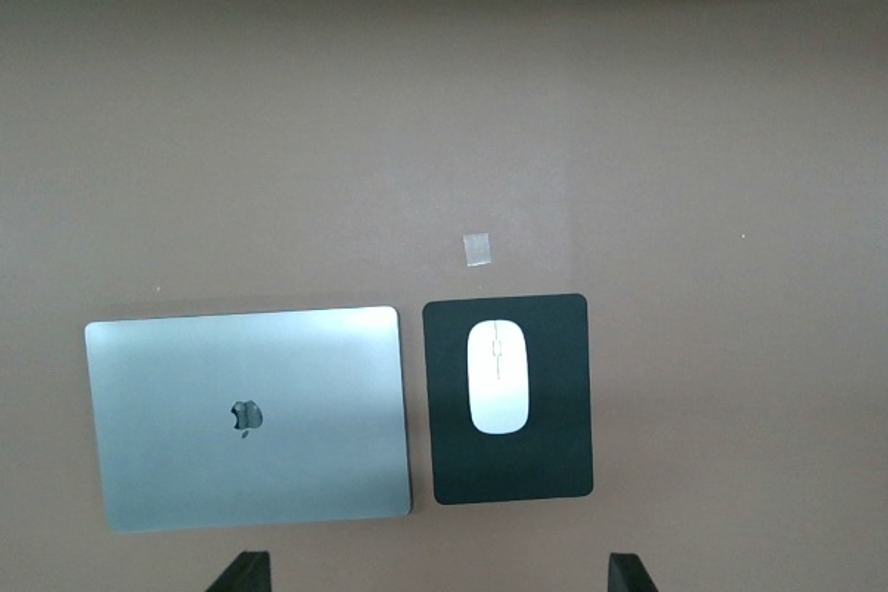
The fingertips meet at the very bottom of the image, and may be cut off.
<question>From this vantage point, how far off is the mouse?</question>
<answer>About 0.577 m</answer>
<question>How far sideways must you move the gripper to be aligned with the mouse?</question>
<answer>Right: 0.032 m</answer>
